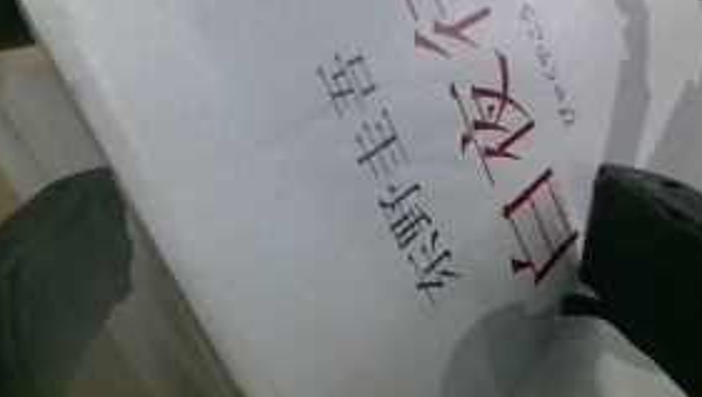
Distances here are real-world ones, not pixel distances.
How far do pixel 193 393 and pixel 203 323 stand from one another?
0.211ft

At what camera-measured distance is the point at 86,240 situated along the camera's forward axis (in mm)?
73

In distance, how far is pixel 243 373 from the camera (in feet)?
0.220

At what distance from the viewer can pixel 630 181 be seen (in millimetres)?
85

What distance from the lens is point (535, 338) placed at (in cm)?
8.6

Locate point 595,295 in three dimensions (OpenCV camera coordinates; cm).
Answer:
(3.9, 1.6, 9.3)

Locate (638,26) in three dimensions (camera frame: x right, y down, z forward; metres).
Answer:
(0.064, -0.039, 0.124)

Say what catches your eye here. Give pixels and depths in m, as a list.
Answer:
- tilted cover [301,111]: 0.072 m

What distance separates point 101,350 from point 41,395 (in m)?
0.056

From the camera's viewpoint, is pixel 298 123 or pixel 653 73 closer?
pixel 298 123

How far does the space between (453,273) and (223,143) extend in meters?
0.042

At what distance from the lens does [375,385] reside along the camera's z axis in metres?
0.075

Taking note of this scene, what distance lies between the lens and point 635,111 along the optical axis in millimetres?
107

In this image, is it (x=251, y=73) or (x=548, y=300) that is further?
(x=548, y=300)

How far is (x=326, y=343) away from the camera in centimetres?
7.4

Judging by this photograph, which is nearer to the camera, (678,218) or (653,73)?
(678,218)

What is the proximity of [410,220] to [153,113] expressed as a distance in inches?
1.60

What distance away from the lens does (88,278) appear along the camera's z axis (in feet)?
0.245
